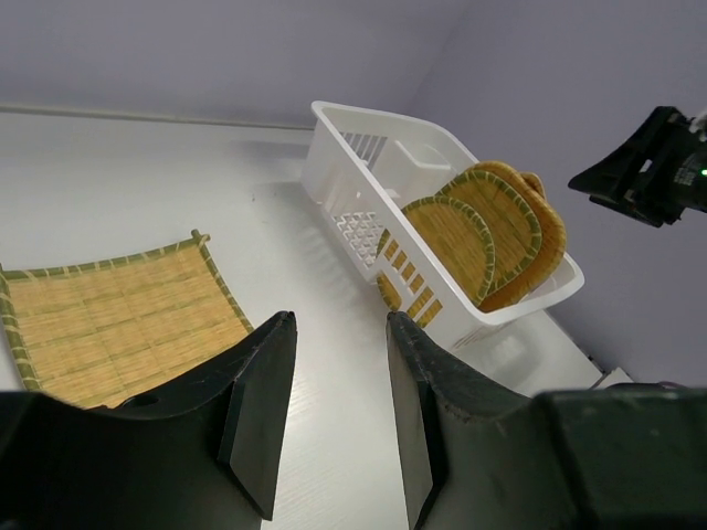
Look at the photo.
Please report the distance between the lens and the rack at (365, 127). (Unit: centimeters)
About 73.1 centimeters from the camera.
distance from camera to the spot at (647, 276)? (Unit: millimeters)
The camera is 739 millimeters from the spot at (647, 276).
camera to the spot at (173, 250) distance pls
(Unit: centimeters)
51.6 centimeters, roughly.
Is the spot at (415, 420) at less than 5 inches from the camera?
Yes
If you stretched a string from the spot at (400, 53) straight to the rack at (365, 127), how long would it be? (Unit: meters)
Best guess: 0.289 meters.
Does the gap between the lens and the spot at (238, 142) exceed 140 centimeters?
No
